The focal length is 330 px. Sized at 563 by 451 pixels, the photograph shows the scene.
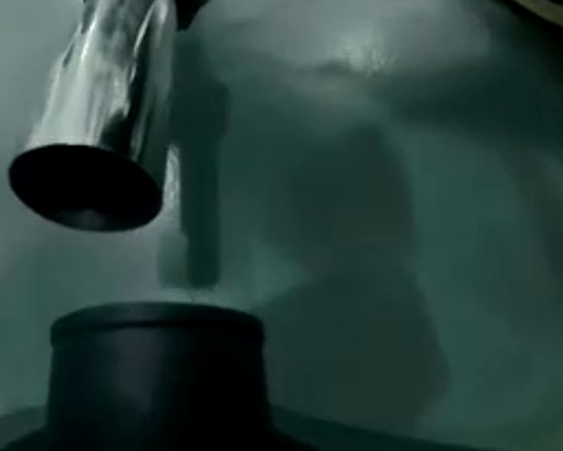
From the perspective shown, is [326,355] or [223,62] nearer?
[326,355]

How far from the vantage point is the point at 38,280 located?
154 millimetres

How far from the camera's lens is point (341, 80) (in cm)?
23.9

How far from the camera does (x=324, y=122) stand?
222 millimetres

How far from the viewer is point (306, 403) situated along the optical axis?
162mm

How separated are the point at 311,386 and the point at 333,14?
27.8cm

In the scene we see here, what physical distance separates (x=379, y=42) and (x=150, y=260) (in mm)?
242

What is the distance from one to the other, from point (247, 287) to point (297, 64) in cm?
16.5

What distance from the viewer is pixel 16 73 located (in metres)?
0.206

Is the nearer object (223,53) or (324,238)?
(324,238)

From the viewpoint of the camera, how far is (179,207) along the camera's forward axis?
18.5 centimetres

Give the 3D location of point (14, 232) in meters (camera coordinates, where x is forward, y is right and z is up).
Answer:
(0.161, -0.164, -0.003)

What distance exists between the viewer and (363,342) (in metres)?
0.177

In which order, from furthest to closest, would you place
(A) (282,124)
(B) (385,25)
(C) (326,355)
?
1. (B) (385,25)
2. (A) (282,124)
3. (C) (326,355)

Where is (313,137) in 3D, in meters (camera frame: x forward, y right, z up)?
(0.216, 0.021, 0.055)

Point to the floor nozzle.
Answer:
[159,408]

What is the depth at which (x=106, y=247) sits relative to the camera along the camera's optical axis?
0.556 ft
